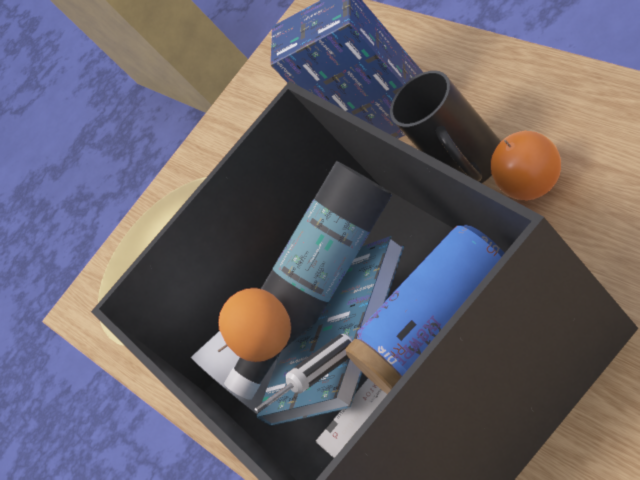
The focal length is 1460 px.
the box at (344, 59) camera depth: 1.49m
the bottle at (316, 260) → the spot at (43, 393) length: 1.71m
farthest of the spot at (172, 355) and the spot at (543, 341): The spot at (172, 355)
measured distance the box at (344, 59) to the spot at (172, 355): 0.35m
